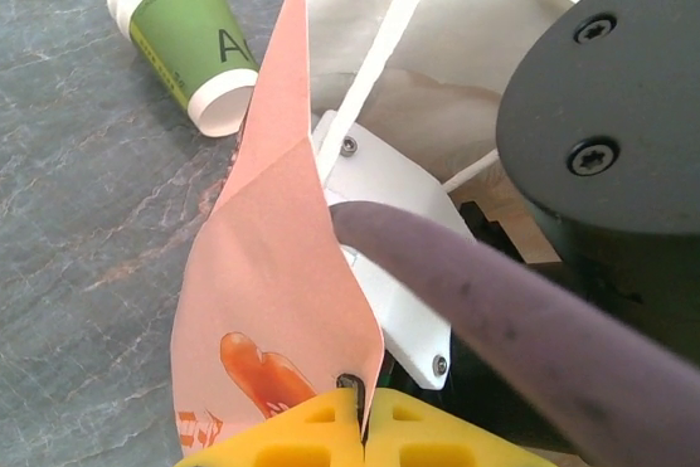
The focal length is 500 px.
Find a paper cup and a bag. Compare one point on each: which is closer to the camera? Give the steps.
Paper cup: at (166, 1), depth ≈ 35.8 cm
Bag: at (377, 4), depth ≈ 11.2 cm
Comparison: 11.2 < 35.8
Answer: bag
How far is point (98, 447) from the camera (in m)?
0.285
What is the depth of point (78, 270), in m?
0.330
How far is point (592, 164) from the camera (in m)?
0.068
